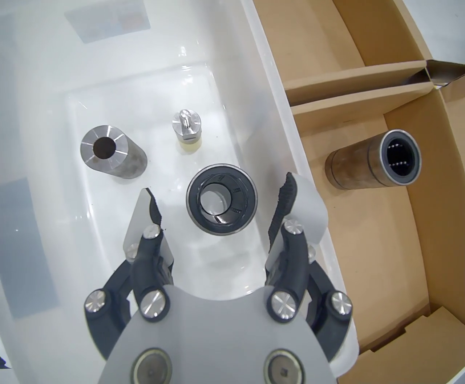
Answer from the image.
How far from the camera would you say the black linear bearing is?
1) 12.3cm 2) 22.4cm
1) 12.3cm
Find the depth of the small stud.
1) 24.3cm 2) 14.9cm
2) 14.9cm
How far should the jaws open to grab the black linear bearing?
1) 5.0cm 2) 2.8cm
1) 5.0cm
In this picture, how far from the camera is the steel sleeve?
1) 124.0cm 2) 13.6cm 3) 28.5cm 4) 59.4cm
2) 13.6cm
